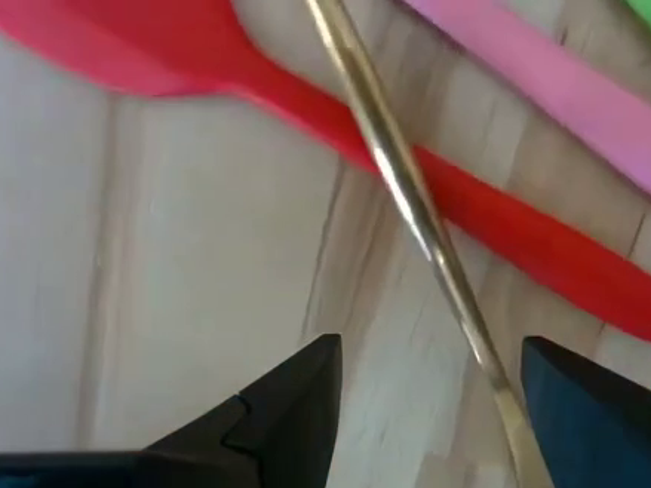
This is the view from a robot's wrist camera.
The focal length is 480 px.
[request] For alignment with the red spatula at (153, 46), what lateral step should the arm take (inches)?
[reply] 2.4 in to the left
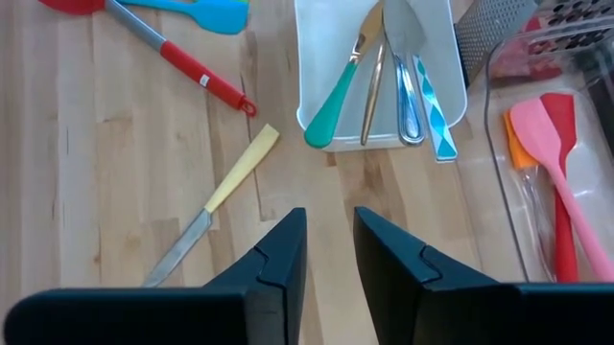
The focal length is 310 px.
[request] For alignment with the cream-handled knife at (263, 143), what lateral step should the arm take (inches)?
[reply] 2.1 in to the left
